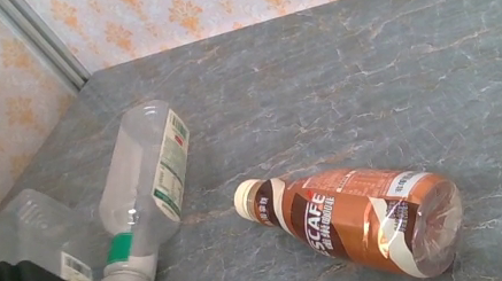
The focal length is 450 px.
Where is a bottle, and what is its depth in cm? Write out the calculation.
Pixel: (144, 187)
Endpoints: (100, 204), (179, 213)
Size in pixels = sqrt((179 - 100)**2 + (213 - 204)**2) = 80 px
Actual size ~ 7.1 cm
Distance = focal length * actual size / size in pixels = 450 * 7.1 / 80 = 39.9 cm
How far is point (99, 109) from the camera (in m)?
0.665
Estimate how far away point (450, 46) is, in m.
0.382
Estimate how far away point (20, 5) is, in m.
0.717
